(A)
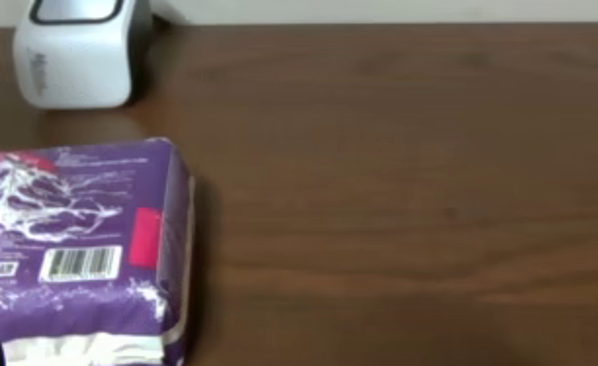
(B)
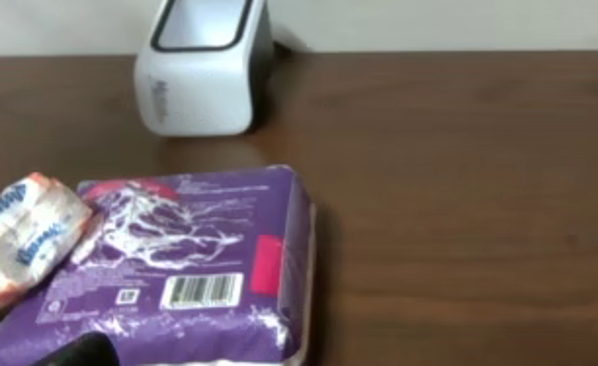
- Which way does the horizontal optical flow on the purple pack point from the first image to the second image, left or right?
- Right
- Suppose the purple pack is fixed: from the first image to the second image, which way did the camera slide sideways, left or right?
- Left
